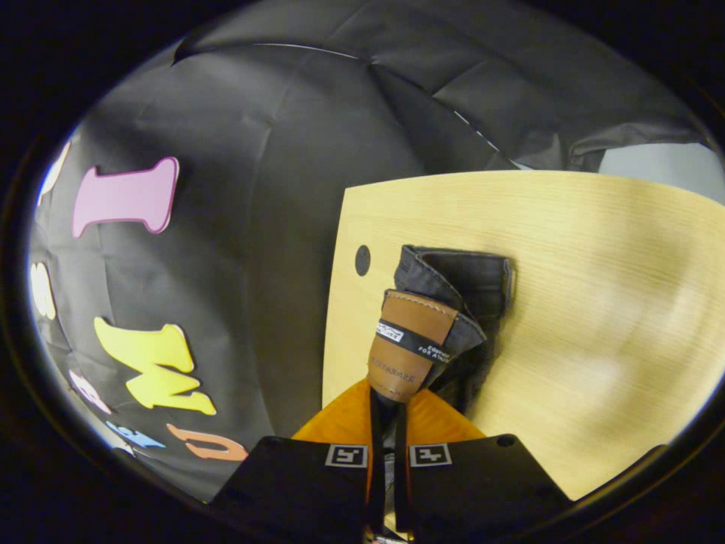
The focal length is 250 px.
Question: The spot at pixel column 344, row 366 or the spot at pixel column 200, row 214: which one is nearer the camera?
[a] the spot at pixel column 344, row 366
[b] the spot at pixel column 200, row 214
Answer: [b]

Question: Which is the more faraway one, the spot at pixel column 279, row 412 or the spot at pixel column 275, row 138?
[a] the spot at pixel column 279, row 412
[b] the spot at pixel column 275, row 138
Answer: [a]

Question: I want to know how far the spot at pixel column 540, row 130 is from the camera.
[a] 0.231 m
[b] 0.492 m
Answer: [b]

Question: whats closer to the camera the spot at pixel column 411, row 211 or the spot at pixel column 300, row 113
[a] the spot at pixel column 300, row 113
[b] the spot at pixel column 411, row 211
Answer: [b]

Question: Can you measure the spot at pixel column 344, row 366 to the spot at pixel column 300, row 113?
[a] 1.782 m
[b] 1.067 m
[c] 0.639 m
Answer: [c]

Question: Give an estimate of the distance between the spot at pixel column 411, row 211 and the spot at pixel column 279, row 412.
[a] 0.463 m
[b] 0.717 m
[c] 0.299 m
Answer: [b]

